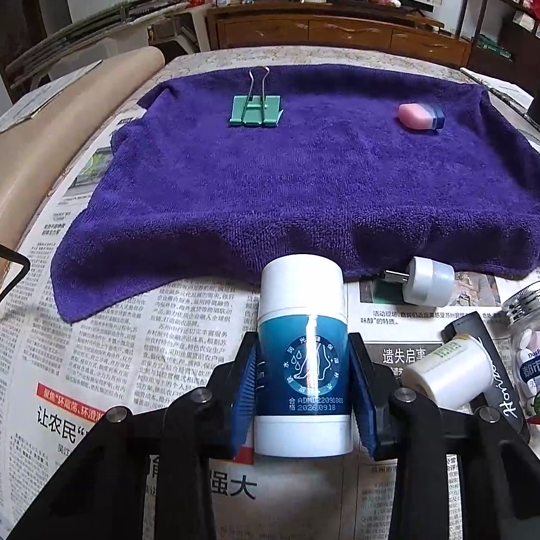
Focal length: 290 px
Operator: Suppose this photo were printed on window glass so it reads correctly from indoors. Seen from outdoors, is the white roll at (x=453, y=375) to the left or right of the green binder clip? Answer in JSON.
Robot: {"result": "left"}
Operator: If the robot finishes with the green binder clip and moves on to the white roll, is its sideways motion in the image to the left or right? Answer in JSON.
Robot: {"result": "right"}
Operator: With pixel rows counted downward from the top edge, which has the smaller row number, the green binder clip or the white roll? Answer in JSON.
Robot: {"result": "the green binder clip"}
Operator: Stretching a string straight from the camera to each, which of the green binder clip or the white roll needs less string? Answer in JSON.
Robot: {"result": "the white roll"}
